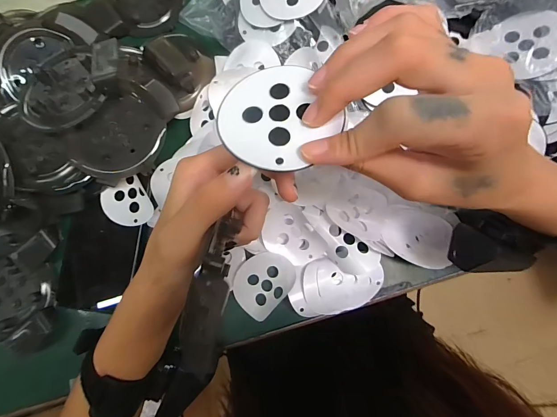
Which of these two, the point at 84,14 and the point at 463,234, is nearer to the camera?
the point at 463,234

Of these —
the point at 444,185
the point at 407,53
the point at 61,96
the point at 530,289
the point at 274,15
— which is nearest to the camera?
the point at 407,53

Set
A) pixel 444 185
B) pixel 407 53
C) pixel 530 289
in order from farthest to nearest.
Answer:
pixel 530 289
pixel 444 185
pixel 407 53

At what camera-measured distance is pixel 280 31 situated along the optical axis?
280 millimetres

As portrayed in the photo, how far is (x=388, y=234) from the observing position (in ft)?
0.994

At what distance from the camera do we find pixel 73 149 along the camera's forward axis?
0.853ft

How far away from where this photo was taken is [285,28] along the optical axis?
27.8cm

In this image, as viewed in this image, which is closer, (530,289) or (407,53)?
(407,53)

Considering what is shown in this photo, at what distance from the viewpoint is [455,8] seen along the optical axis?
0.273 metres

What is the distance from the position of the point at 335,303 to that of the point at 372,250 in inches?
2.29

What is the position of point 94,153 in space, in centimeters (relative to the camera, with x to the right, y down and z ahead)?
(-16.2, -4.8, 25.9)

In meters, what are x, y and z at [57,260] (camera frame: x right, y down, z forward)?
(-0.210, 0.049, 0.284)

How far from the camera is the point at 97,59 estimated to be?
0.242 metres

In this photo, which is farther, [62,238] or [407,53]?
[62,238]

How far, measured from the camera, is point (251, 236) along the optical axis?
21.0cm

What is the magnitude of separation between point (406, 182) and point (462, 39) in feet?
0.749

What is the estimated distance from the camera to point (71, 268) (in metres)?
0.295

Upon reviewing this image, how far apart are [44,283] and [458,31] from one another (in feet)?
1.478

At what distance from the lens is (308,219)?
0.288 metres

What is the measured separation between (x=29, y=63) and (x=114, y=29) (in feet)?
0.292

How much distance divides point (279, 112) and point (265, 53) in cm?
16.3

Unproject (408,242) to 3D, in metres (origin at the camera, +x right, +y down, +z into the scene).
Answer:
(0.118, 0.030, 0.306)

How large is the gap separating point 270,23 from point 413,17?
189mm
